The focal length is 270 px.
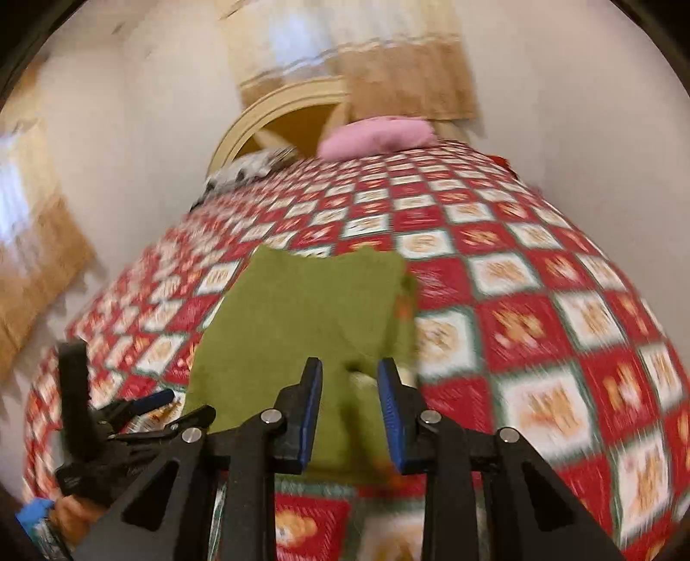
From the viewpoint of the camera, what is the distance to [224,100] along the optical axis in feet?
4.488

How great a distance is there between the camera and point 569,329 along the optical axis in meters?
0.177

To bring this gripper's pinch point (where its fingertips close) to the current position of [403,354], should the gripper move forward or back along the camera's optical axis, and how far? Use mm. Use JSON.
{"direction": "forward", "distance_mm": 68}

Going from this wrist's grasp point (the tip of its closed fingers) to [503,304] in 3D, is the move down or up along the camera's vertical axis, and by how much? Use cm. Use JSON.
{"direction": "up", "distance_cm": 3.0}

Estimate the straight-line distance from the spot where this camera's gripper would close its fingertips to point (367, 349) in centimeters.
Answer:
7.5

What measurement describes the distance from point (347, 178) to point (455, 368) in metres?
0.774

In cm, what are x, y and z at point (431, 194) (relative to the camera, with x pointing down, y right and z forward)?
(-22.2, 18.3, 52.5)

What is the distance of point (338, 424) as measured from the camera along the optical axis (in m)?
0.156

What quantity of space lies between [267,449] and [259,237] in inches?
20.14

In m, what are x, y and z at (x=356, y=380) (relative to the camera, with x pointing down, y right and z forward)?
(0.061, 0.007, 0.185)

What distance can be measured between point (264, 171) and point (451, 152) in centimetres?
101.3

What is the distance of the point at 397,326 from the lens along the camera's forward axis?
221 millimetres

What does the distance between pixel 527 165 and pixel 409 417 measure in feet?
6.958

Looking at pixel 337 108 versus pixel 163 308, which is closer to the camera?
pixel 163 308

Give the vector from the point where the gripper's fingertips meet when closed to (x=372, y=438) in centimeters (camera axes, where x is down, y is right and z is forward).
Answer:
(5.2, 1.5, 1.9)

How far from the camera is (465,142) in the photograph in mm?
1446

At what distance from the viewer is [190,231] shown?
0.777 m

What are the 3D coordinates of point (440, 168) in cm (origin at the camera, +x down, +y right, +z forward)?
(-41.3, 29.9, 74.2)

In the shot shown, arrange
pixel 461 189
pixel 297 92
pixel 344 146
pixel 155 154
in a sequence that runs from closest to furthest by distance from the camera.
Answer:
pixel 461 189 → pixel 344 146 → pixel 297 92 → pixel 155 154

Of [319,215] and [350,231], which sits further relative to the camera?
[319,215]

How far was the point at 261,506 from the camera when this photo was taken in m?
0.043

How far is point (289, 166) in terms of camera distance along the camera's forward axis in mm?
1494

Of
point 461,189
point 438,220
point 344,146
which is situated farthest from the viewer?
point 344,146

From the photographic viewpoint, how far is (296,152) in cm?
155.6

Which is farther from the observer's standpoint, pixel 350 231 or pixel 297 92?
pixel 297 92

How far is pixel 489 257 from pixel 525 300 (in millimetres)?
88

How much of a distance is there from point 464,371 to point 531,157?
2.037 metres
